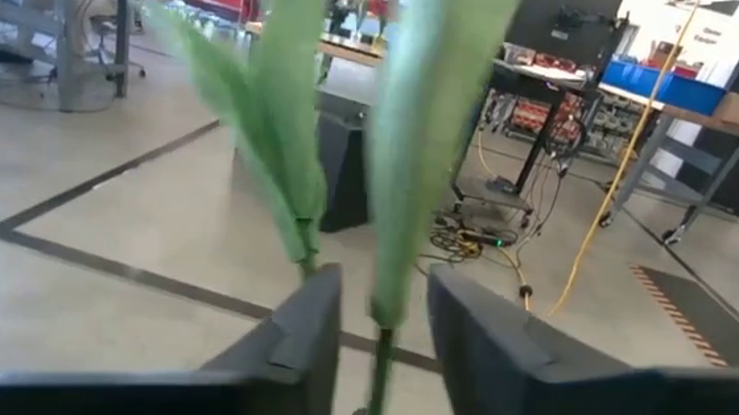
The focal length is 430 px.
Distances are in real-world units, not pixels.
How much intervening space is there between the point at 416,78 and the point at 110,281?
65.96 inches

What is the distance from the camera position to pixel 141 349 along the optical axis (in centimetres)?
124.9

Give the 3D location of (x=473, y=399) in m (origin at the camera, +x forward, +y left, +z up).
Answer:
(0.078, -0.019, -0.035)

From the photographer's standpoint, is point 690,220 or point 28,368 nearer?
point 28,368

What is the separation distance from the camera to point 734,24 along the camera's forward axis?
4.521 metres

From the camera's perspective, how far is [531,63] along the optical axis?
106.62 inches

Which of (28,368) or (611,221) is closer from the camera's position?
(28,368)

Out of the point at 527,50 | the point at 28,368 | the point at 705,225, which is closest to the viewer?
the point at 28,368

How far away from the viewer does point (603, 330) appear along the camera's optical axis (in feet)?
6.738

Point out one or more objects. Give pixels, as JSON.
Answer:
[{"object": "green stems", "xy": [387, 177]}]

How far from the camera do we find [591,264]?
2.693m

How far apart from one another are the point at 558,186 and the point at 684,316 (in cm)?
168.7

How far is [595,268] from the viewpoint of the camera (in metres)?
2.650

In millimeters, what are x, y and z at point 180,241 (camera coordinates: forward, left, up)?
(1773, 799, -144)

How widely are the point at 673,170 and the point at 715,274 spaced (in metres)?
0.949

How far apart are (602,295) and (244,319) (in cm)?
192.0

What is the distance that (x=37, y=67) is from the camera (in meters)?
2.808

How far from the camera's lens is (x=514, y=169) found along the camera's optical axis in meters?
3.733
